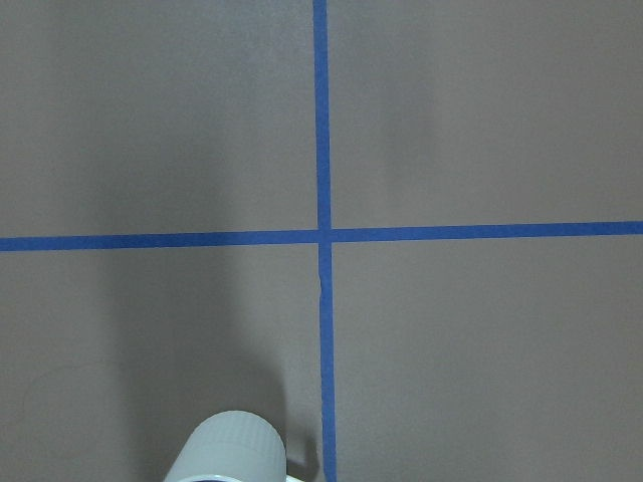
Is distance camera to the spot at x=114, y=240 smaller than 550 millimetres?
Yes
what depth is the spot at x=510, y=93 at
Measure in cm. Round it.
About 35 centimetres
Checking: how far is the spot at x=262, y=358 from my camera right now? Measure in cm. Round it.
About 35 centimetres
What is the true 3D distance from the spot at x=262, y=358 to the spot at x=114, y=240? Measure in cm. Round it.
About 14 centimetres
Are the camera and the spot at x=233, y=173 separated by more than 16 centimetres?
Yes
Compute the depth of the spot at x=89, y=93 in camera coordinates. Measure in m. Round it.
About 0.34 metres
